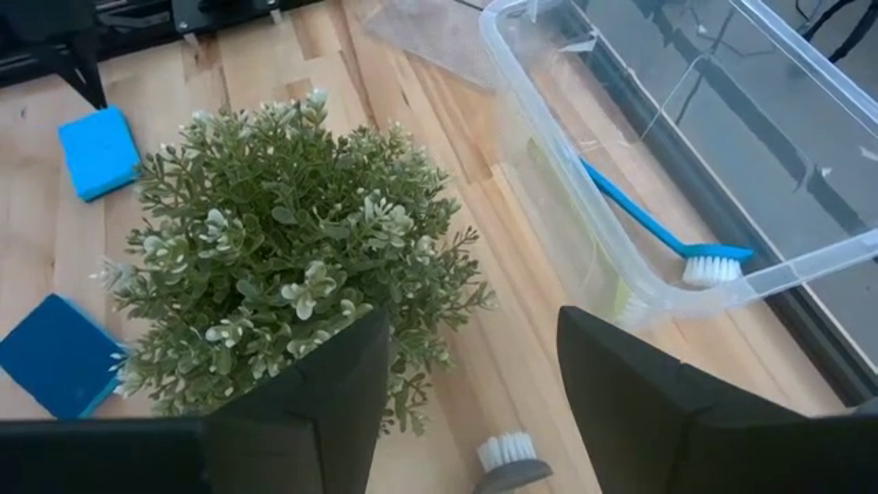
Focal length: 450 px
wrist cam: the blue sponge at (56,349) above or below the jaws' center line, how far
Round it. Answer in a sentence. For the arm to point straight at the blue sponge at (56,349), its up/down shift in the gripper's own frame is 15 cm down.
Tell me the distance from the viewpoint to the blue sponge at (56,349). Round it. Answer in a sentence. The distance from the camera to the blue sponge at (56,349) is 36 cm.
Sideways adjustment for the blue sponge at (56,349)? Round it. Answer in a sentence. To line the gripper up with the blue sponge at (56,349), it needs to move 32 cm left.
